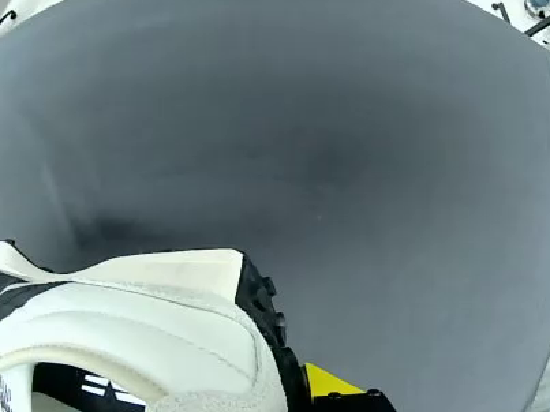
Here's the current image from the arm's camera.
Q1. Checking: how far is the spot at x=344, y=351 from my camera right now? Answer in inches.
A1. Approximately 11.2 in.

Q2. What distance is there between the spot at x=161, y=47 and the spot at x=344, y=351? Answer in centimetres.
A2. 42.3 cm or so.

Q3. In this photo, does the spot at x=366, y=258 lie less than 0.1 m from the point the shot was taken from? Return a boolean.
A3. false

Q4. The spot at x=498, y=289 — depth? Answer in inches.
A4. The spot at x=498, y=289 sits about 11.2 in away.

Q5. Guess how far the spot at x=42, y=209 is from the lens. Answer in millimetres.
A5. I'd say 297 mm.

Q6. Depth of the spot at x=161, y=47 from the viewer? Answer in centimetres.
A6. Looks like 30.1 cm.

